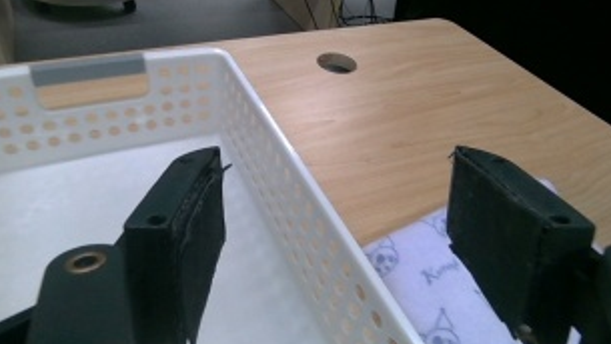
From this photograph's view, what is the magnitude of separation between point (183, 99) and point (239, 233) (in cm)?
12.6

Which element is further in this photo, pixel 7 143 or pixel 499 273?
pixel 7 143

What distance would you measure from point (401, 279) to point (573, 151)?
297 mm

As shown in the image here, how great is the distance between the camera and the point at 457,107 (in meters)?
0.488

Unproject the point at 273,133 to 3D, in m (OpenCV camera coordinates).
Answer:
(-0.021, -0.026, 0.283)

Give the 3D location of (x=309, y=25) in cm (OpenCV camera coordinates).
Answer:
(1.6, -62.0, 180.5)

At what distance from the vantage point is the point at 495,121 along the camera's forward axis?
478 millimetres

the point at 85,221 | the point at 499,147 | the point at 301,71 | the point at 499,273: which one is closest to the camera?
the point at 499,273

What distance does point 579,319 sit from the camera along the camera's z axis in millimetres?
73

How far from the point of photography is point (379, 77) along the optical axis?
51.3 centimetres

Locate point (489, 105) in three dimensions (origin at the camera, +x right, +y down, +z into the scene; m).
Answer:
(0.210, -0.077, 0.499)

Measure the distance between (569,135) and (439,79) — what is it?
0.502 feet

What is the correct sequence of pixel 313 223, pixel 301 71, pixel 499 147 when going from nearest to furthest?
pixel 313 223 → pixel 499 147 → pixel 301 71

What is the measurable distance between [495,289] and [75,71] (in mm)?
319

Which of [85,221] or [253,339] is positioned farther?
[85,221]

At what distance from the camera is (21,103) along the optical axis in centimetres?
30.4

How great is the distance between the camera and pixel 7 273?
273 mm

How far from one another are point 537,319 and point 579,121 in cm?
51.1

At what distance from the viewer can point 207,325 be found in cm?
26.7

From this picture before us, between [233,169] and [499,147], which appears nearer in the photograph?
[233,169]

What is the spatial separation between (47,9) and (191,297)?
80.17 inches

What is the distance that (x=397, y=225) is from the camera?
34.8 centimetres

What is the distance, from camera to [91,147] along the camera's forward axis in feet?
1.145
